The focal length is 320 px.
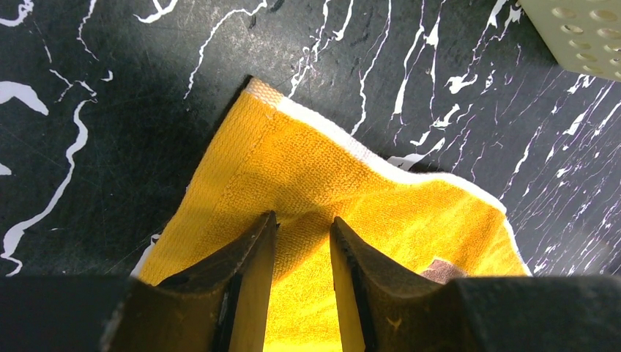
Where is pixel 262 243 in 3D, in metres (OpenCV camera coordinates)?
(-0.014, 0.022, 0.107)

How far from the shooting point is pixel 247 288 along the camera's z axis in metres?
0.08

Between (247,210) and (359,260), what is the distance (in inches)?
2.63

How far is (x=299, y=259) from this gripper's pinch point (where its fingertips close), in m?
0.03

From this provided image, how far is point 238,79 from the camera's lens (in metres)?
0.11

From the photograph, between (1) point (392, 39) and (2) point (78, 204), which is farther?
(1) point (392, 39)

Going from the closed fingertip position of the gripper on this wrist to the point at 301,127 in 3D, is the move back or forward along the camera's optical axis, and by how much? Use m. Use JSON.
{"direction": "back", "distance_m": 0.020}

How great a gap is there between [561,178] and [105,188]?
13.72 inches

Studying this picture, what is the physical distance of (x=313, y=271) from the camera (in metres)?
0.17

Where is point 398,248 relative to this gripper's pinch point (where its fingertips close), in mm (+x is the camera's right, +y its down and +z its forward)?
(60, 25, 48)

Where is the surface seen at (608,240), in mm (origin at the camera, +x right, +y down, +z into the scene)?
(443, 89, 457)

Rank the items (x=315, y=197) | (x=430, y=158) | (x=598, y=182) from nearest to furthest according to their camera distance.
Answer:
1. (x=315, y=197)
2. (x=430, y=158)
3. (x=598, y=182)

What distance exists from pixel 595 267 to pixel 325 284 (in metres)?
0.56

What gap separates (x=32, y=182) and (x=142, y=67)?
5.0 cm

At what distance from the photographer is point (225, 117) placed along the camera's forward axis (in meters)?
0.12

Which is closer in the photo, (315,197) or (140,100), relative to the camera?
(140,100)

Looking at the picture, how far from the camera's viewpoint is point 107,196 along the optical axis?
11.1cm

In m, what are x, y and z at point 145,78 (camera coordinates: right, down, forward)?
(-0.051, -0.032, 0.100)

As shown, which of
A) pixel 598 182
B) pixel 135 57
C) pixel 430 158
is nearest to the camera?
pixel 135 57

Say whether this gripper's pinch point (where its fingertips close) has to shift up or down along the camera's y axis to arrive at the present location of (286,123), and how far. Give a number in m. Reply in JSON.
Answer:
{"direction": "up", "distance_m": 0.041}

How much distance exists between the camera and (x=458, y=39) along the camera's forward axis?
15.3 centimetres

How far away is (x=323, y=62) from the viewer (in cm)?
12.6

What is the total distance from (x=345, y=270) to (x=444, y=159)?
137 millimetres

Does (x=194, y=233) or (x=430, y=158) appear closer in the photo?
(x=194, y=233)

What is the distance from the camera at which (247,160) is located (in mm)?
127

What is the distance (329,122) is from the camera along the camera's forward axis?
13.6cm

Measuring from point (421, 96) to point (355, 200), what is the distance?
62 mm
